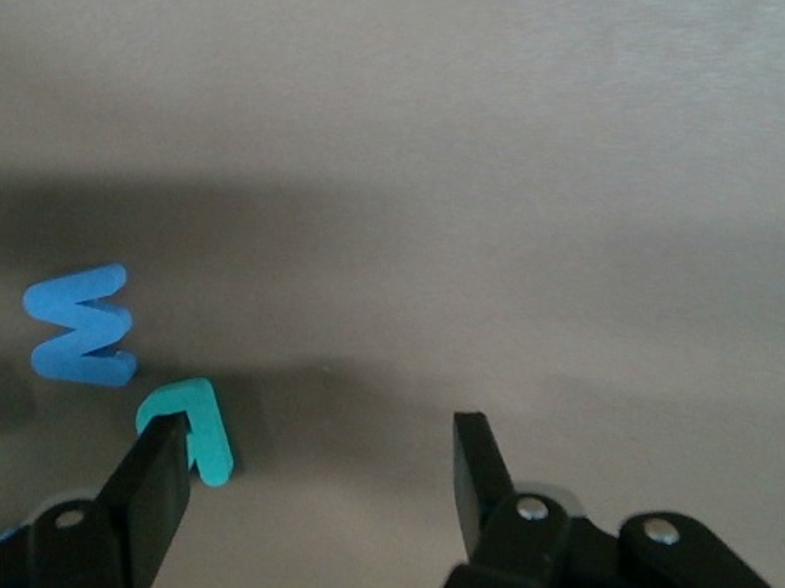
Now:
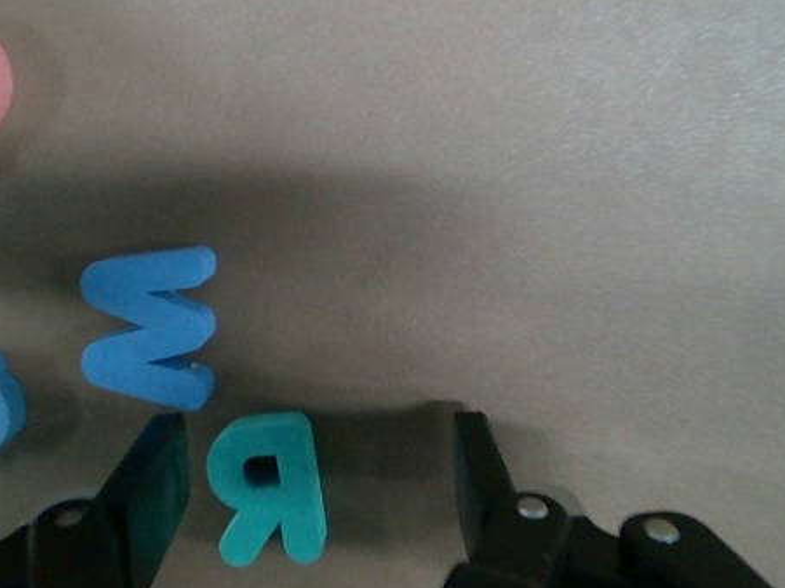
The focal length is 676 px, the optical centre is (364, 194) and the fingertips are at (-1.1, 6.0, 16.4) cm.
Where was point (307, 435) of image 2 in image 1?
[210, 394]
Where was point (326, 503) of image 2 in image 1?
[231, 442]
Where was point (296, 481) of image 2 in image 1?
[204, 427]
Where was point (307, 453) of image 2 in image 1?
[211, 407]
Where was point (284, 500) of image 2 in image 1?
[196, 442]
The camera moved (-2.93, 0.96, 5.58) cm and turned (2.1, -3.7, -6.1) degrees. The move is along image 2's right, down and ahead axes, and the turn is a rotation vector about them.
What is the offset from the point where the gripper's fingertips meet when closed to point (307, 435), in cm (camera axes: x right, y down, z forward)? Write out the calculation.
Same point in image 1: (210, 394)
Lens distortion: small
With the camera's turn undone = (210, 394) rotated by (-2.1, 3.7, 6.1) degrees = (232, 403)
Parallax in x = 232 - 307 = -75 px
Pixels from centre = 232 - 364 = -132 px
Depth = (focal length * move right - pixels from centre * move ahead) / parallax = (676 * (-2.93) - (-132) * 5.58) / (-75) = (-1980.68 - (-736.56)) / (-75) = -1244.12 / (-75) = 16.6 cm
Right of the camera = (x - centre x) * depth / focal length = (307 - 364) * 16.6 / 676 = -1.4 cm
Down from the camera = (y - centre y) * depth / focal length = (435 - 194) * 16.6 / 676 = 5.9 cm
From the fingertips = (right, down, depth) - fingertips = (-1.4, 5.9, 16.6) - (-1.1, 6.0, 16.4) = (-0.3, -0.1, 0.2) cm
Between the fingers? yes
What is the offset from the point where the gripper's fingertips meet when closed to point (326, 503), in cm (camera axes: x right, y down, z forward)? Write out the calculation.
Same point in image 1: (231, 442)
Lens distortion: small
With the camera's turn undone = (231, 442) rotated by (-2.1, 3.7, 6.1) degrees = (247, 454)
Parallax in x = 247 - 326 = -79 px
Pixels from centre = 247 - 364 = -117 px
Depth = (focal length * move right - pixels from centre * move ahead) / parallax = (676 * (-2.93) - (-117) * 5.58) / (-79) = (-1980.68 - (-652.86)) / (-79) = -1327.82 / (-79) = 16.8 cm
Right of the camera = (x - centre x) * depth / focal length = (326 - 364) * 16.8 / 676 = -0.9 cm
Down from the camera = (y - centre y) * depth / focal length = (503 - 194) * 16.8 / 676 = 7.7 cm
From the fingertips = (right, down, depth) - fingertips = (-0.9, 7.7, 16.8) - (-1.1, 6.0, 16.4) = (0.2, 1.7, 0.4) cm
Between the fingers? no
